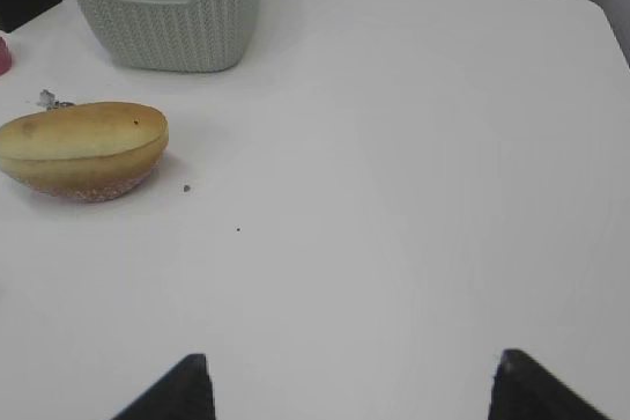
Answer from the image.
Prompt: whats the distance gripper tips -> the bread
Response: 0.333 m

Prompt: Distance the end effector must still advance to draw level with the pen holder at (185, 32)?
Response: 0.420 m

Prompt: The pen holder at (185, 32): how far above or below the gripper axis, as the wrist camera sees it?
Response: 0.039 m up

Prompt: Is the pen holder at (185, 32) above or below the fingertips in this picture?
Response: above

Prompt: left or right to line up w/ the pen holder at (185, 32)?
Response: left

